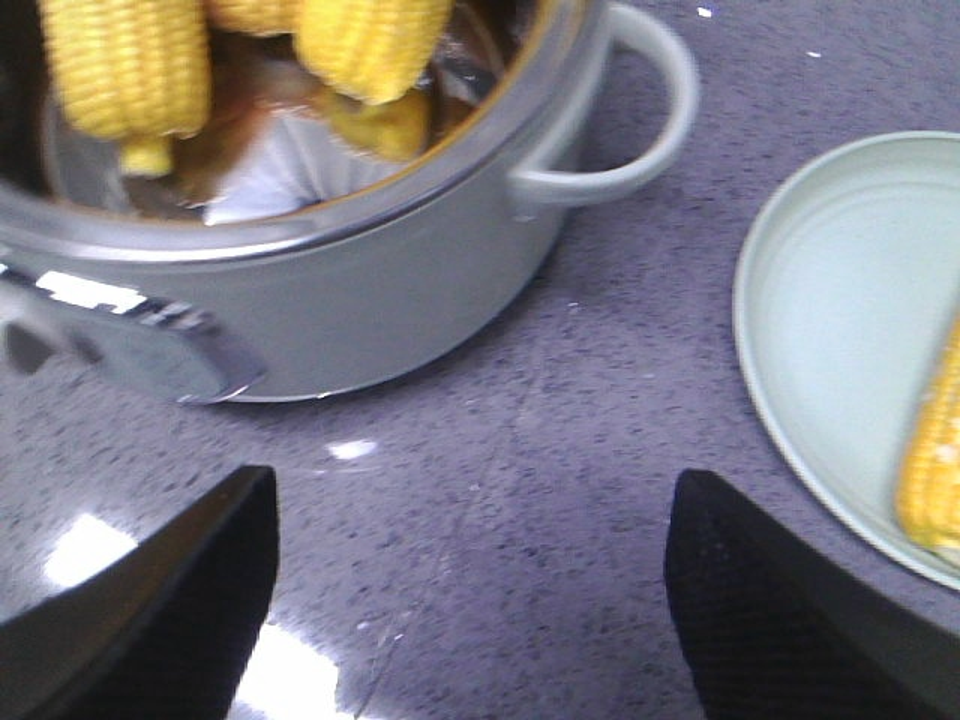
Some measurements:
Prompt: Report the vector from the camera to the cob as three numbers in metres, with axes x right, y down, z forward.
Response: (-0.122, -0.095, 0.257)

